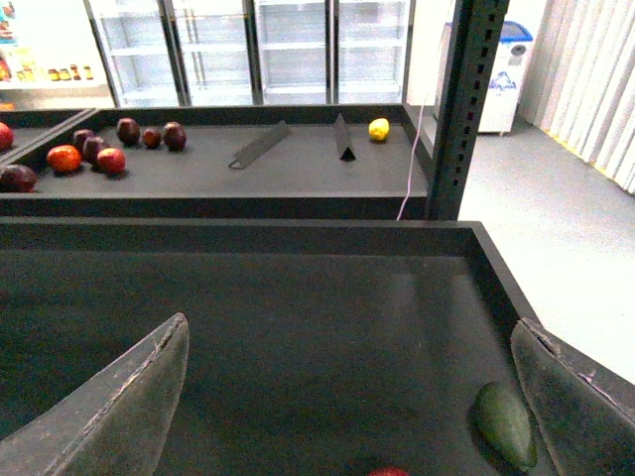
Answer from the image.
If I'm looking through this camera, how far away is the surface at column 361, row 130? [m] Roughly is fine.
1.5 metres

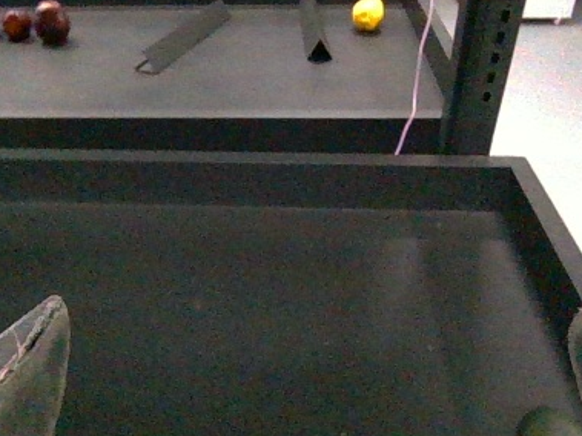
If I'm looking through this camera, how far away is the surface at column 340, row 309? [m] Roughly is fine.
0.7 metres

